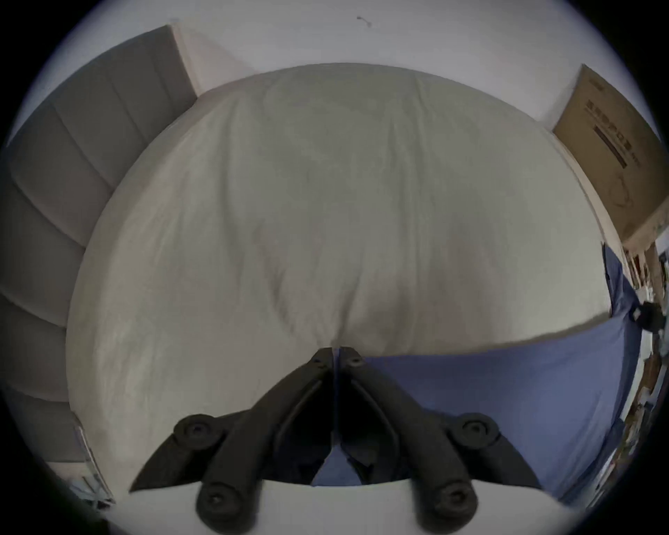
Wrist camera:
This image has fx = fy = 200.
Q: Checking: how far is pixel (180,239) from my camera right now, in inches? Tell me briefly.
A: Somewhere near 5.8 inches.
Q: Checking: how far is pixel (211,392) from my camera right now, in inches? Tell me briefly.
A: Somewhere near 3.9 inches.
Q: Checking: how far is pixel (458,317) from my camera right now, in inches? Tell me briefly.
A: Somewhere near 4.6 inches.
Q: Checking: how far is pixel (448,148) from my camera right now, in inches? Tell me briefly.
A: Somewhere near 7.6 inches.
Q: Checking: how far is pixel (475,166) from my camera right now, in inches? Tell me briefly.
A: Somewhere near 7.1 inches.
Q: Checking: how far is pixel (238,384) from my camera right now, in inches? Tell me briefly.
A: Somewhere near 4.1 inches.
